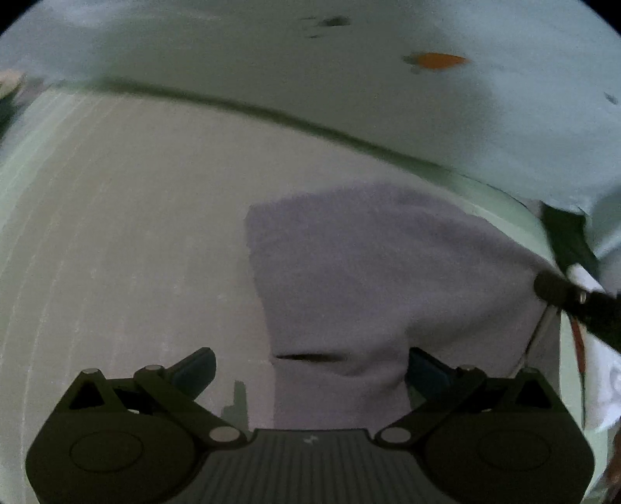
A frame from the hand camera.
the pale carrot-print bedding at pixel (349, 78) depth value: 10.2 inches.
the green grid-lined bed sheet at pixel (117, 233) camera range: 8.8 inches.
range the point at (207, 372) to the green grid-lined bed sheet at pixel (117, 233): 7.3 inches.
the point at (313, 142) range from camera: 14.6 inches.
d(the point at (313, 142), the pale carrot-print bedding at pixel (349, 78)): 4.8 inches.
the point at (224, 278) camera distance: 9.4 inches.
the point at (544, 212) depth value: 19.7 inches.
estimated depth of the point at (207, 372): 4.8 inches.
